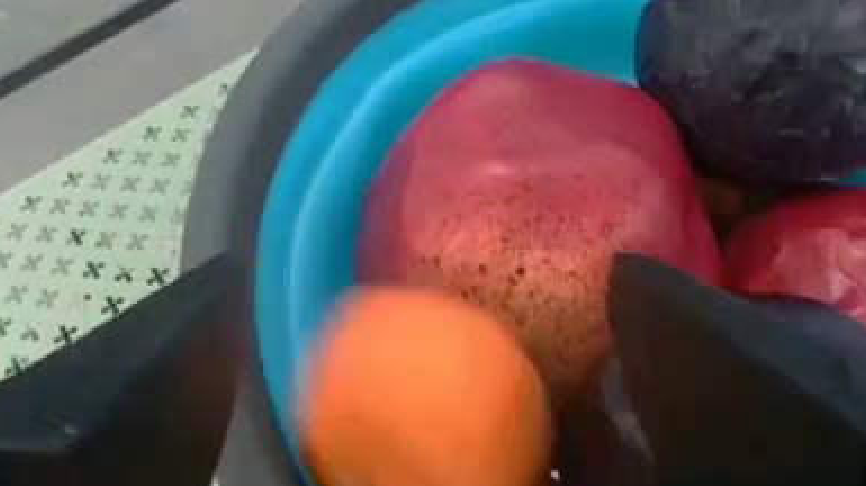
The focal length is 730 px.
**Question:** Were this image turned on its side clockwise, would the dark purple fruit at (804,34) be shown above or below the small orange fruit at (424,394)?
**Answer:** below

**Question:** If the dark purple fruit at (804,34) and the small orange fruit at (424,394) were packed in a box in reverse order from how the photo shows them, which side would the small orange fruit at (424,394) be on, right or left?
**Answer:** right

